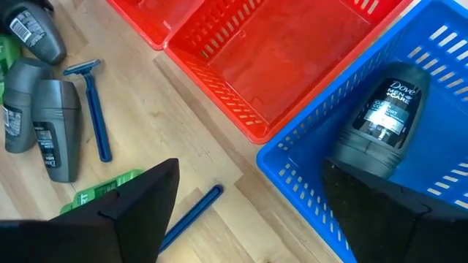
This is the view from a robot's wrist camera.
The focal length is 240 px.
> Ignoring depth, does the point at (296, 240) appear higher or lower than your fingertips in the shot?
Lower.
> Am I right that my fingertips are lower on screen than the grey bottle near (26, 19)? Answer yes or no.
Yes.
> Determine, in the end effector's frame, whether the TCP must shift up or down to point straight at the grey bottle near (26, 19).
Up.
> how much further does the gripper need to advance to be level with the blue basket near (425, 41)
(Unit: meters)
0.074 m.
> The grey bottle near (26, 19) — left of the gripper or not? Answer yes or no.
Yes.
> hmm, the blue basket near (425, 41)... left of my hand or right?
Right.
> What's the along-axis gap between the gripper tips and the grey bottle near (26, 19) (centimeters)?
20.0 cm.
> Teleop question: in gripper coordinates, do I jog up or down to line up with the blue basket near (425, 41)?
Up.
